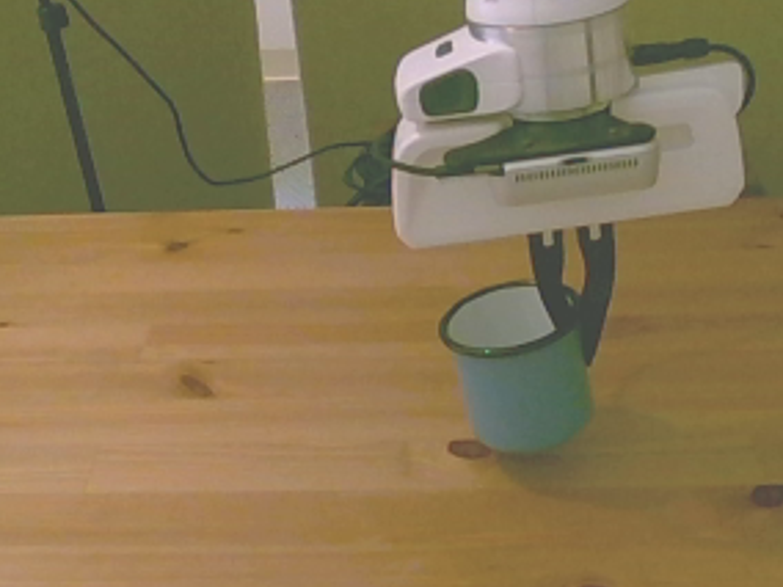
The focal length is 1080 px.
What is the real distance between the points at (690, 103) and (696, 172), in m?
0.040
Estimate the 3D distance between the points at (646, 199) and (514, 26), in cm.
13.2
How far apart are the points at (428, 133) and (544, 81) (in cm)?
7.0
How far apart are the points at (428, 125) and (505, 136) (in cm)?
4.3
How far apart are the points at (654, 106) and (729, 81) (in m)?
0.046
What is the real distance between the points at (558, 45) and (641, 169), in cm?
9.7
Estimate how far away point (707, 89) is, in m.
0.579
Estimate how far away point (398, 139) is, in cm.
58.5
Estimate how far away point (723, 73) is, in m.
0.588
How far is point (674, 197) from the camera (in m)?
0.606
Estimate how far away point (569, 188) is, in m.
0.604
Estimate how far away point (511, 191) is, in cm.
60.5
